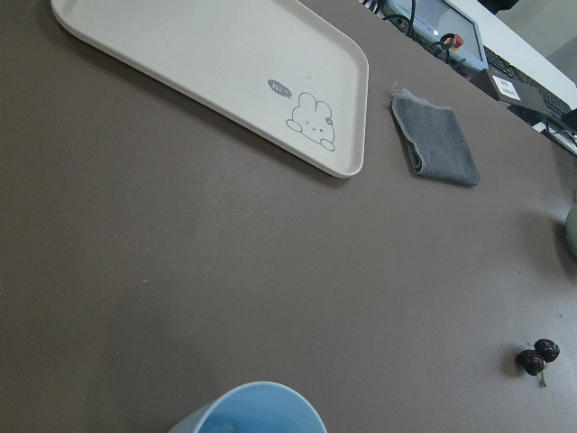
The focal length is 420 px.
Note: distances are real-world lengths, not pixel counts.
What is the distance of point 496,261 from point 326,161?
26.0 cm

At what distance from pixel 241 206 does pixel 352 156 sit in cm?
15.6

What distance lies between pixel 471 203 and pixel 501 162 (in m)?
0.147

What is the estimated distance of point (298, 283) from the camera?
341 mm

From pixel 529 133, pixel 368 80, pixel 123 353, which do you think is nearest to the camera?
pixel 123 353

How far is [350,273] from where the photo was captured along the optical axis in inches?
14.77

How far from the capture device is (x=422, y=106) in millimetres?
555

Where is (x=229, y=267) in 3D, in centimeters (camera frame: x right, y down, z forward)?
(-4.4, 3.6, 31.3)

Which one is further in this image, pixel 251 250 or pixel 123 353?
pixel 251 250

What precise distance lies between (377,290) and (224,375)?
16.8 cm

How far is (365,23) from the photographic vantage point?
59.0 centimetres

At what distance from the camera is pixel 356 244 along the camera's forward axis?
0.395 meters

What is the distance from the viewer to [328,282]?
0.358 meters

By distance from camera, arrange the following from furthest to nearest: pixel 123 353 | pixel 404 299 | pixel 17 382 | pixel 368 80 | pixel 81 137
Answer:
pixel 368 80 → pixel 404 299 → pixel 81 137 → pixel 123 353 → pixel 17 382

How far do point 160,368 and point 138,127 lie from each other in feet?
0.583

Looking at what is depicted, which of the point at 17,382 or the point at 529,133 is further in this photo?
the point at 529,133

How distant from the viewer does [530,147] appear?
2.385ft

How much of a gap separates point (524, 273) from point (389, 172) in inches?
9.15

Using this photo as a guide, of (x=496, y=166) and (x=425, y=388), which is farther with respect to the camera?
(x=496, y=166)

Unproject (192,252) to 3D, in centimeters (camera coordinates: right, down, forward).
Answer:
(-6.9, 2.4, 30.2)

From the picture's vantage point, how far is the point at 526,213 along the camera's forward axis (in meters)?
0.611

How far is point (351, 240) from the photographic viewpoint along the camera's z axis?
0.394m

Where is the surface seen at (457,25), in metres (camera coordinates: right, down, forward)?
(0.398, -0.456, 0.988)
